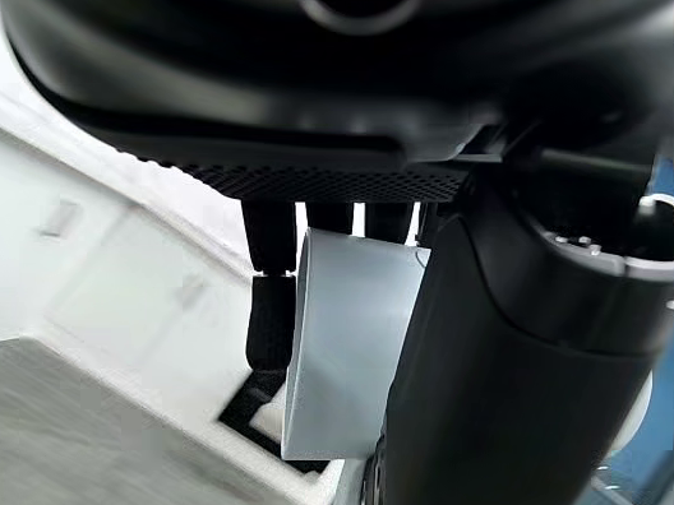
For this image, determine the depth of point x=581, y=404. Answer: 6.5 centimetres
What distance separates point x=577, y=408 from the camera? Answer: 6.6 centimetres
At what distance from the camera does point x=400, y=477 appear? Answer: 8.9 centimetres
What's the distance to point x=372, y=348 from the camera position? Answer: 12.1 centimetres
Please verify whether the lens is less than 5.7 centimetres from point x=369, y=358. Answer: no
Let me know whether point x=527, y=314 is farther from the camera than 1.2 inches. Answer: yes
